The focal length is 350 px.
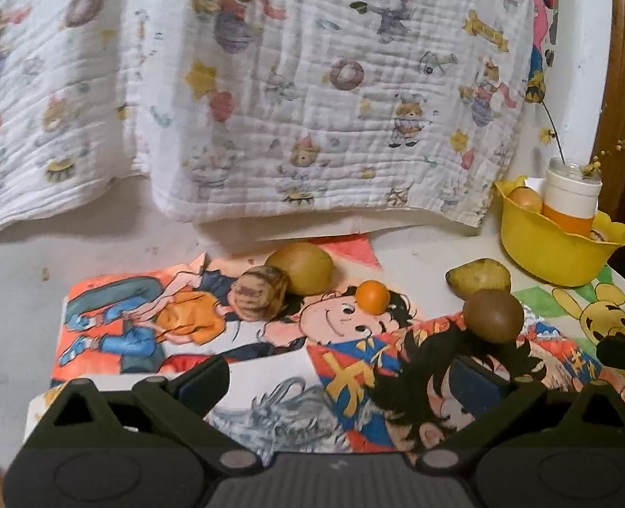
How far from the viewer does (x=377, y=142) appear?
35.8 cm

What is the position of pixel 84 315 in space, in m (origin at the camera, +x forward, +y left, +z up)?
(0.296, 0.238, -0.059)

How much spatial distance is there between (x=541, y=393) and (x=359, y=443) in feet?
0.565

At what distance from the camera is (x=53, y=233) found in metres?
0.306

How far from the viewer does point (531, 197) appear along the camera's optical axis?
1.300ft

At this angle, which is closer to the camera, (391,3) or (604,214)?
(391,3)

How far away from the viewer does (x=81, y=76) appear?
221 millimetres

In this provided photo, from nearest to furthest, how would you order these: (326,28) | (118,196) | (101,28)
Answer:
(101,28) → (326,28) → (118,196)

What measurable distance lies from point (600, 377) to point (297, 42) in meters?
0.438

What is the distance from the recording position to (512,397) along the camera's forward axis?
7.8 centimetres

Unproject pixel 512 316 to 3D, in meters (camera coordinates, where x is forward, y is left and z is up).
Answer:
(0.284, -0.189, -0.058)

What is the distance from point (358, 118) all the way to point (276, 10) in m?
0.141

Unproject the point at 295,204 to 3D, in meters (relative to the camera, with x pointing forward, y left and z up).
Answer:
(0.349, 0.018, 0.050)

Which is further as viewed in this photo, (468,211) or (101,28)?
(468,211)

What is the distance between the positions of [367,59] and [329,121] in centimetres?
7.8

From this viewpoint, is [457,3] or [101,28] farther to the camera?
[457,3]

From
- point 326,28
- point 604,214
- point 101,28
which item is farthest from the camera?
point 604,214

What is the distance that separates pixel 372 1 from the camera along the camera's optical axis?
27.4cm

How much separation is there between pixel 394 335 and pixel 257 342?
13.0 cm

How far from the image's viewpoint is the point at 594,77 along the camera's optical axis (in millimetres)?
374

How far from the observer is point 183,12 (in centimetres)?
20.1

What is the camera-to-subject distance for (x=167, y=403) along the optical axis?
0.082 meters

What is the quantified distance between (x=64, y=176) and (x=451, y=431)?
39.5 centimetres
